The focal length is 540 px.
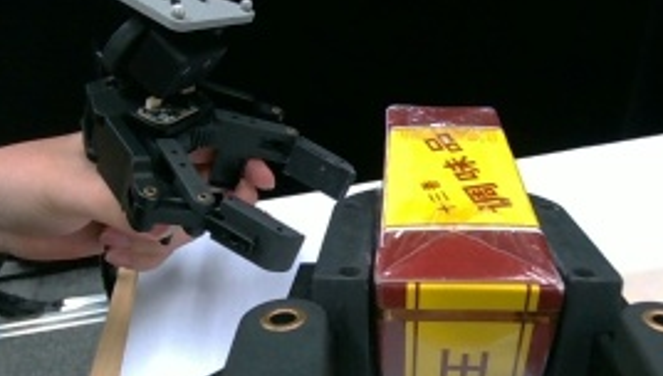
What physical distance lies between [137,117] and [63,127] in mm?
750

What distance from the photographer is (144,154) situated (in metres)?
0.260

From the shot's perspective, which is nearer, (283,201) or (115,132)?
(115,132)

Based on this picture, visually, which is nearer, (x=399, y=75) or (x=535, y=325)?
(x=535, y=325)

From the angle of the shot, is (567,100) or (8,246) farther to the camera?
(567,100)

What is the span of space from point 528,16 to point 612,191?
2.278 ft

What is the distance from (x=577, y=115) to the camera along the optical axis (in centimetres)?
114.0

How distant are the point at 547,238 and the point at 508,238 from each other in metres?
0.011

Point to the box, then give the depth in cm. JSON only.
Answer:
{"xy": [456, 330], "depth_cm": 7.7}

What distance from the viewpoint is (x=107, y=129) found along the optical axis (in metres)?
0.261

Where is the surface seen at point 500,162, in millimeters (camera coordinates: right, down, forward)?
(35, -5, 107)

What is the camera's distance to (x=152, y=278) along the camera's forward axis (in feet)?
1.368

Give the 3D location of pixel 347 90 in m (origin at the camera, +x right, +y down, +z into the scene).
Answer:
(0.033, -0.179, 1.007)

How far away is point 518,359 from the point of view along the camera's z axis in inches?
3.07

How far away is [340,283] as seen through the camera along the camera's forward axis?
0.078 metres

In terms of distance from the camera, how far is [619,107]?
3.796 feet

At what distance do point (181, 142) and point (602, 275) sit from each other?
0.795ft

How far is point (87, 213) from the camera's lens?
29.4cm
